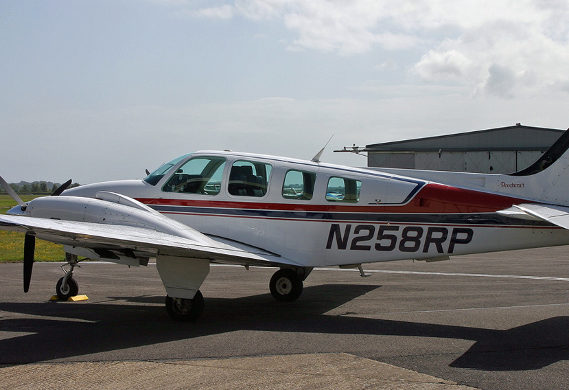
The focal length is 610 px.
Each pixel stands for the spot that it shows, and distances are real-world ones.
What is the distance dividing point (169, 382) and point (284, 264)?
4557 mm

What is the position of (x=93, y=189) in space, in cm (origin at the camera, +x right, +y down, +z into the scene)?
(-387, -10, 1257)

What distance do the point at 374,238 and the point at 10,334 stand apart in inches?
245

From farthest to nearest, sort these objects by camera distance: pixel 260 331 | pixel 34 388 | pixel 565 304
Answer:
pixel 565 304, pixel 260 331, pixel 34 388

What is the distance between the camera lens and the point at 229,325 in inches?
408

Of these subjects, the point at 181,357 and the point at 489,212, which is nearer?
the point at 181,357

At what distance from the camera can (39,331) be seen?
9859 mm

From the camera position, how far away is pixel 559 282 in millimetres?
14839

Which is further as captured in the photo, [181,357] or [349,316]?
[349,316]

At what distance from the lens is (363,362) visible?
7.68 metres

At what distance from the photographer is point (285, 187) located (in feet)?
37.9

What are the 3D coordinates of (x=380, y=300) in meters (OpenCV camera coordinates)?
(2.05, 2.25, 12.82)

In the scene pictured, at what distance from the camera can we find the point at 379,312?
1151 centimetres

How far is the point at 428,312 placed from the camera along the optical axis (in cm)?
1124

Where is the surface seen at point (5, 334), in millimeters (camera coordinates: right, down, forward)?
(-4324, 2160, 9566)

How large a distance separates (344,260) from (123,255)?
4.03m

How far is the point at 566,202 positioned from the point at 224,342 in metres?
6.30

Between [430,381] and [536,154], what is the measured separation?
4642cm

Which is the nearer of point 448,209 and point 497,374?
point 497,374

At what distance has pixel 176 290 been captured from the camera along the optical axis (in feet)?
35.1

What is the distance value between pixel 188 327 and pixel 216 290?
14.2 feet

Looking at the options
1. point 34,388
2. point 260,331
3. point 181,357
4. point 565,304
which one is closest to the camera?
point 34,388

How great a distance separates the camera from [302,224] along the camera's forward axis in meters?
11.4
